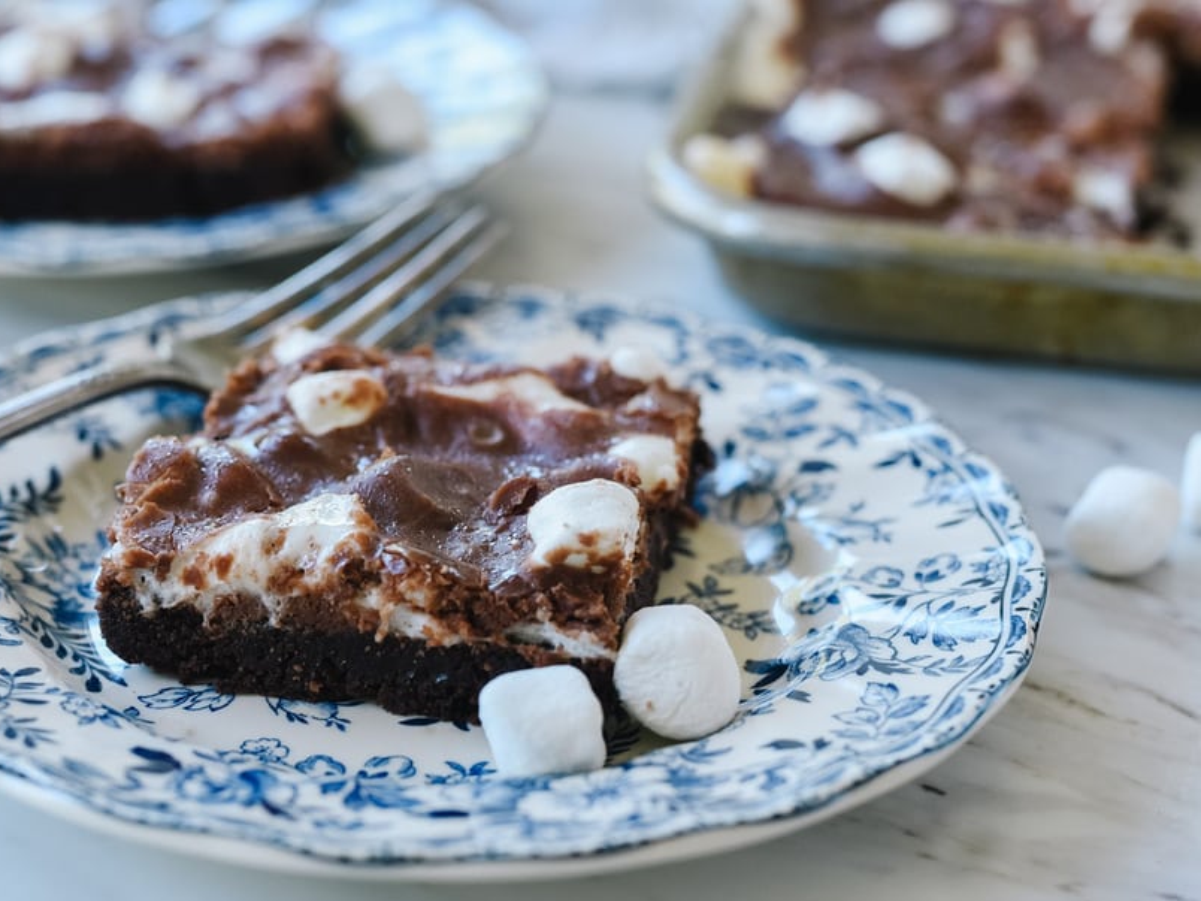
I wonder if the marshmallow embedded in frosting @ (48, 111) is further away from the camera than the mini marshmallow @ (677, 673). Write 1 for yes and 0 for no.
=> 1
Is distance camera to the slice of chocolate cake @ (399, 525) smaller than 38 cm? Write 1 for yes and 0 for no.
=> 1
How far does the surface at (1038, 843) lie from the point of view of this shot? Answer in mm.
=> 281
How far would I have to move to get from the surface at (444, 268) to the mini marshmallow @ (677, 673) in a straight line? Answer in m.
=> 0.130
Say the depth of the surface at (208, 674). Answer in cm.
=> 29.8
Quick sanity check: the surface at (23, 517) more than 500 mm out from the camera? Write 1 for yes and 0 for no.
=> 0
